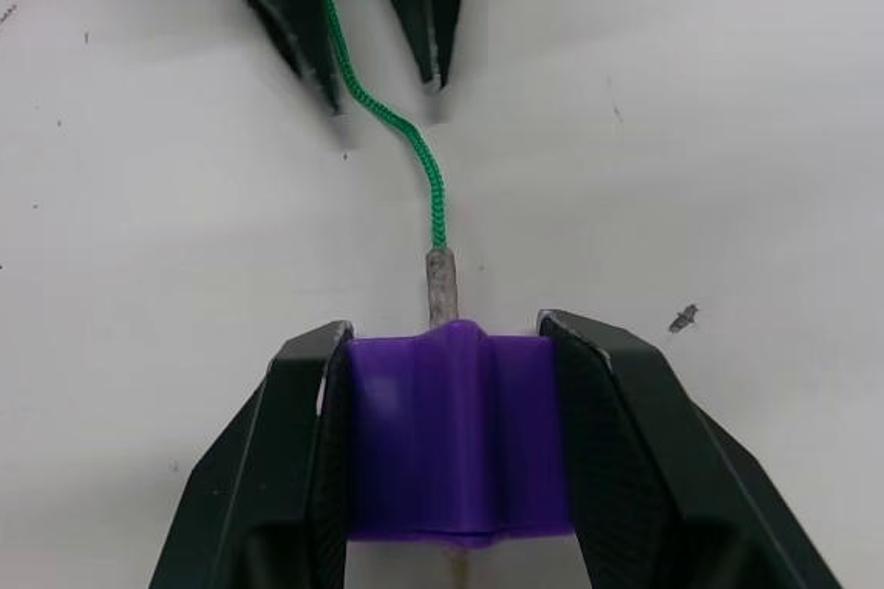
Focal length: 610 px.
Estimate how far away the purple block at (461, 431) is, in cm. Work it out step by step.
Actual span ≈ 3.0 cm
Edge pixels: (461, 320), (461, 548)
Span in pixels = 548 − 320 = 228 px
Distance = focal length × actual span / span in pixels = 610 × 3.0 / 228 = 8.0 cm
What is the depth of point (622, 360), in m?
0.074
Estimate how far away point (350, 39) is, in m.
0.123
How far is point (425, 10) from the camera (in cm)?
11.0
